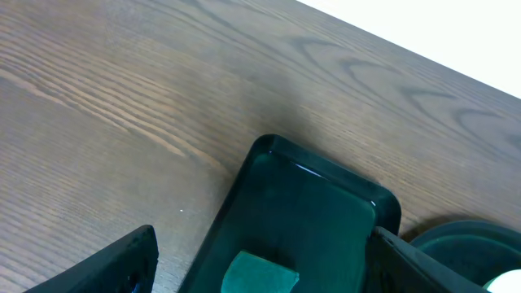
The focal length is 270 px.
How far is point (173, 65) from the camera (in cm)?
36.6
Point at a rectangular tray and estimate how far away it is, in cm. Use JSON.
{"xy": [326, 204], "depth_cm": 32.4}
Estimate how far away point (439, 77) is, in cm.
45.6
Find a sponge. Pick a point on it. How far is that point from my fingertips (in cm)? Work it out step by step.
Where the fingertips would meet: pixel (259, 240), depth ≈ 9.5 cm
Sponge: pixel (262, 279), depth ≈ 25.2 cm
Forward = object depth − fingertip depth = 25.2 − 9.5 = 15.7 cm
Right of the fingertips ≈ 0.1 cm
Down from the fingertips ≈ 9.3 cm
Distance = √(forward² + right² + down²) = √(15.7² + 0.1² + 9.3²) = 18.2 cm
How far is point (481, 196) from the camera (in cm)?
37.4
